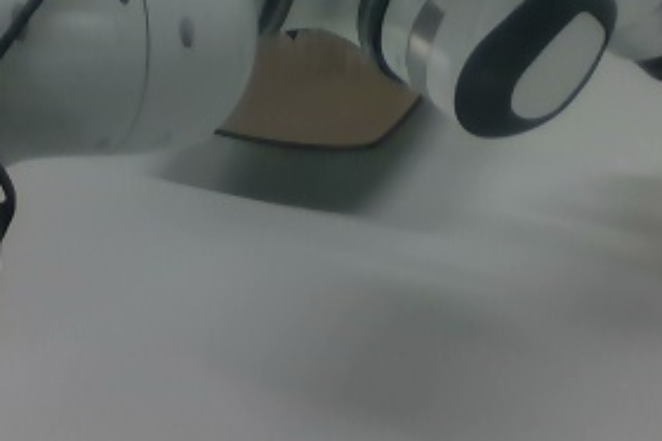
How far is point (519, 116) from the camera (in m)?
0.81
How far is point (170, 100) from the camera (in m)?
0.66
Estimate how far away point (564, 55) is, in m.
0.80
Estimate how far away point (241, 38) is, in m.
0.68
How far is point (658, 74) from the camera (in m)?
0.93
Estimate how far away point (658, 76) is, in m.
0.93
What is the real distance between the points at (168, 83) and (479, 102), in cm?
21.8
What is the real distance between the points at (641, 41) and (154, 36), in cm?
35.2
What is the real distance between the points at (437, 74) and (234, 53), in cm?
17.3
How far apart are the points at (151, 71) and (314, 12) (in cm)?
22.5
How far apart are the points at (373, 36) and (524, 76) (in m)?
0.11
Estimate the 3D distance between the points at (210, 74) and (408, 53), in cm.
19.2
